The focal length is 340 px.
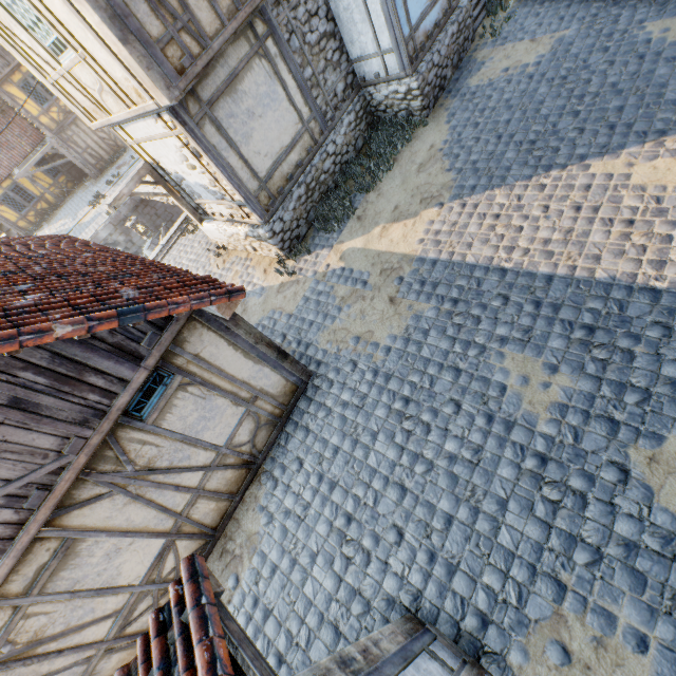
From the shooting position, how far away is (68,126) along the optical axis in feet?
69.4

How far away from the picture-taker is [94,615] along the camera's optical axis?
457cm

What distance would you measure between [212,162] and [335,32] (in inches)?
191

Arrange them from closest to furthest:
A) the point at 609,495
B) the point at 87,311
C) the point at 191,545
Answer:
the point at 87,311 < the point at 609,495 < the point at 191,545

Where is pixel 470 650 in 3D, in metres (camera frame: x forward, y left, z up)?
(3.82, -1.50, -3.53)

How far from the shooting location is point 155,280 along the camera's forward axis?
4098 mm

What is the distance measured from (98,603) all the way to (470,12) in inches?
590

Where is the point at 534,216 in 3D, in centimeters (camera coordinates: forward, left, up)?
(611, -356, 221)

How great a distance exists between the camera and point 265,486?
19.7 feet

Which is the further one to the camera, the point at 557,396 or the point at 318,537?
the point at 318,537

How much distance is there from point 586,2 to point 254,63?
27.4ft

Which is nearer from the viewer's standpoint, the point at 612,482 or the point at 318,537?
the point at 612,482

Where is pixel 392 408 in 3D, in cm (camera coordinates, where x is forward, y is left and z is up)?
(561, -90, -117)

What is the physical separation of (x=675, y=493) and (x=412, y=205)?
6504 millimetres

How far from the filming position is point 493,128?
25.2 ft

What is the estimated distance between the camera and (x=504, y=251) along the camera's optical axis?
605 centimetres

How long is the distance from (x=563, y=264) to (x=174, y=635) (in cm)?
650

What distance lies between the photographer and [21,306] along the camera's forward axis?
10.1 feet

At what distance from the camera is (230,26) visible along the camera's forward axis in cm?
588

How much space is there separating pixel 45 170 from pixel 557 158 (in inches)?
1217

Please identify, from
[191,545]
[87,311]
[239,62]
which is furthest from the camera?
[239,62]

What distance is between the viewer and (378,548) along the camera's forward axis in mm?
4727
